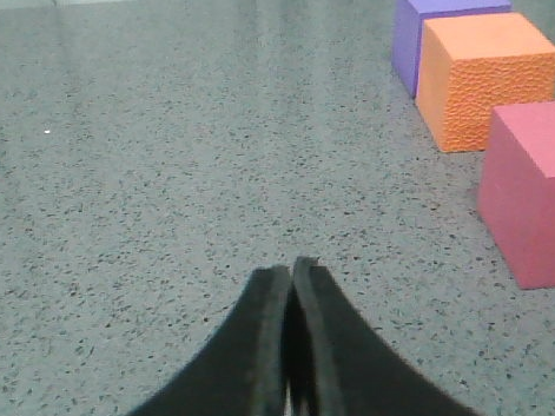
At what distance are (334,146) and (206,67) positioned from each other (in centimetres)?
16.1

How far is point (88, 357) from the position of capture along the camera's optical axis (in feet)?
0.784

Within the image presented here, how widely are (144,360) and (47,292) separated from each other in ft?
0.217

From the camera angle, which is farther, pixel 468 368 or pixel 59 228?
pixel 59 228

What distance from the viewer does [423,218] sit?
293 millimetres

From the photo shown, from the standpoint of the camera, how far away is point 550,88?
316mm

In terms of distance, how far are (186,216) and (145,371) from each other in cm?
9.7

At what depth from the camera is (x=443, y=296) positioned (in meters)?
0.251

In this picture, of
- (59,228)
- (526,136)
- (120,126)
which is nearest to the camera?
(526,136)

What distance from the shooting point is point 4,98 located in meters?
0.441

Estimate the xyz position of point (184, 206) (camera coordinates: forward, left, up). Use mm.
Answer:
(315, 50, 1)

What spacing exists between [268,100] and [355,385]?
0.350 metres

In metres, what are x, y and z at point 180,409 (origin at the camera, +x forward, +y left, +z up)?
(0.070, 0.011, -0.024)

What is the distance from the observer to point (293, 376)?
0.349ft

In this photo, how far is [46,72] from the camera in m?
0.475

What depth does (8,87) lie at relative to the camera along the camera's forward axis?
45.6 cm

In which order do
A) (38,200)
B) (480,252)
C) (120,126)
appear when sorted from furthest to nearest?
(120,126) → (38,200) → (480,252)

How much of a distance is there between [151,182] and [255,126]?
0.082m

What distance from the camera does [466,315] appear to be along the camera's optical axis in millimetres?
242

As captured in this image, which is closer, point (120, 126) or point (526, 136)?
point (526, 136)

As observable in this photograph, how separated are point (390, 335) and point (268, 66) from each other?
11.03 inches

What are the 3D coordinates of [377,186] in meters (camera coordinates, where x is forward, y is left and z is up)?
(0.317, -0.055, 0.012)

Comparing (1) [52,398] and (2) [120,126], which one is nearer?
(1) [52,398]
